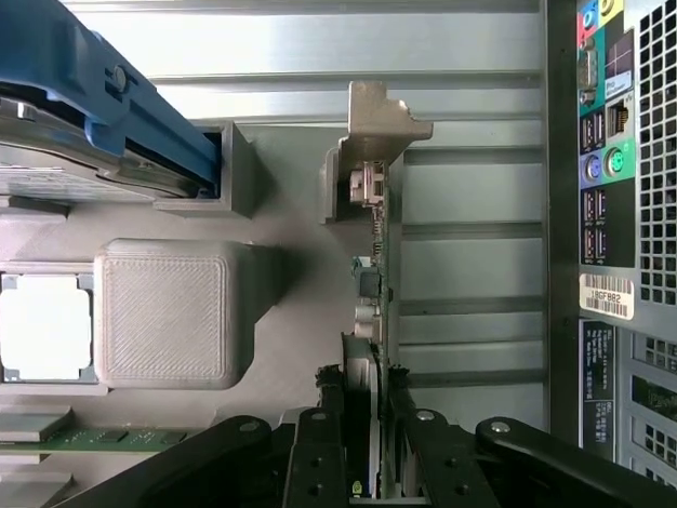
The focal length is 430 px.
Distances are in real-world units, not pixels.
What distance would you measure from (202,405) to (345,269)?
0.335 feet

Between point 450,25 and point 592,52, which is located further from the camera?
point 450,25

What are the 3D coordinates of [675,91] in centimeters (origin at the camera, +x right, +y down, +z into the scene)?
(12.1, -5.8, 15.2)

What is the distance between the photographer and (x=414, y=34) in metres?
0.22

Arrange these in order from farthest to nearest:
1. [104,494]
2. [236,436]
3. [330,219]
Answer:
[330,219] > [236,436] > [104,494]

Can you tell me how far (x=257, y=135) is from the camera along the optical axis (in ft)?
0.72

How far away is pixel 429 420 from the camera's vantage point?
10.7 cm

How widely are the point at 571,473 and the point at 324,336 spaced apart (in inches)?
5.77

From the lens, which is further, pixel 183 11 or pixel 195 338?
pixel 183 11

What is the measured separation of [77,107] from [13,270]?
16.9 centimetres

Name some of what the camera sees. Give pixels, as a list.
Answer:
- gpu [373,265]

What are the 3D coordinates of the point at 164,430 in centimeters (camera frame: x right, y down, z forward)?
(-8.8, 9.0, 21.3)

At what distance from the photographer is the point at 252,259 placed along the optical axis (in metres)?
0.09

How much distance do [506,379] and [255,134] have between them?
18.5cm

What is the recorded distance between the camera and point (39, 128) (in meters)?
0.08

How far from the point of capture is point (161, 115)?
119 millimetres

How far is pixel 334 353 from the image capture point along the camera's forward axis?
0.22m

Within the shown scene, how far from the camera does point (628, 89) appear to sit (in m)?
0.17
